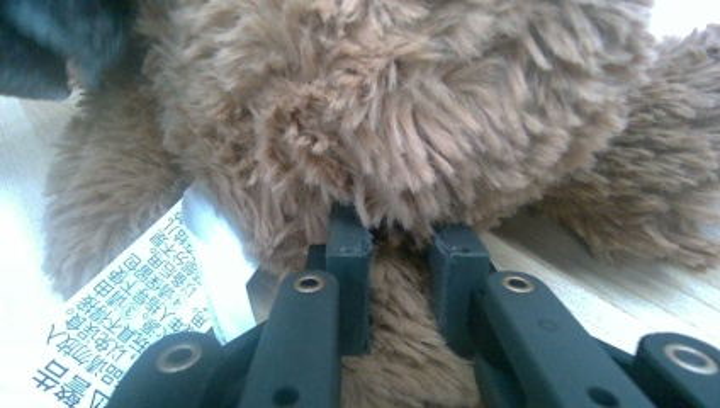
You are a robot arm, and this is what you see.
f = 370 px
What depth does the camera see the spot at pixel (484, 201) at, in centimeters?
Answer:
9 centimeters
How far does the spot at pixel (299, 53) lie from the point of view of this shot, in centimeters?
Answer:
8 centimeters
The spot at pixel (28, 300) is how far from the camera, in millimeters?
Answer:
171 millimeters
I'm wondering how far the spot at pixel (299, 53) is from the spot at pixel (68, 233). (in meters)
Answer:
0.10 meters
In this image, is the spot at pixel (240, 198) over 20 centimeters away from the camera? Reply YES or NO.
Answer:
NO
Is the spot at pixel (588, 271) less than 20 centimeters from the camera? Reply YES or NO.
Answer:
YES
